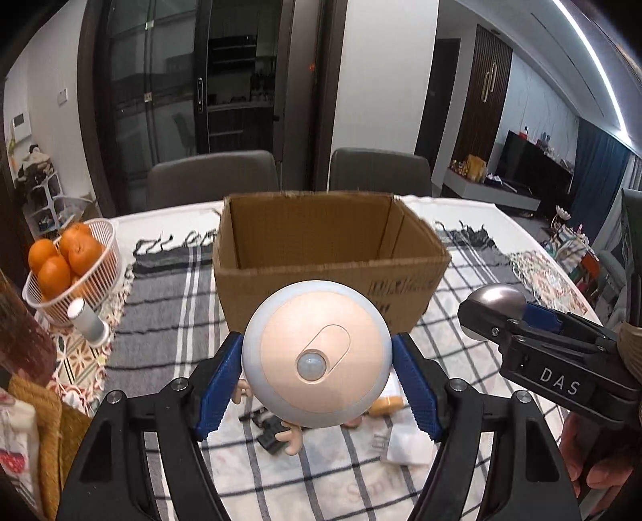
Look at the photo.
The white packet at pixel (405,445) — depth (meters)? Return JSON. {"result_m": 0.201}
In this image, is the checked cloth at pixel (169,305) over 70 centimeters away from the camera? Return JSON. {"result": false}
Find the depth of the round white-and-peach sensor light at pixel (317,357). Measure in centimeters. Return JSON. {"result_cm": 10.0}
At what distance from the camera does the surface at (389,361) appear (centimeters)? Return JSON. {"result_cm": 10.6}
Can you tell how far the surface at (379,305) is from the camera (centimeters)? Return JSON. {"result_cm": 24.6}
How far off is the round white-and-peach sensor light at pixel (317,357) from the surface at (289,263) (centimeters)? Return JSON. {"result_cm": 27.9}
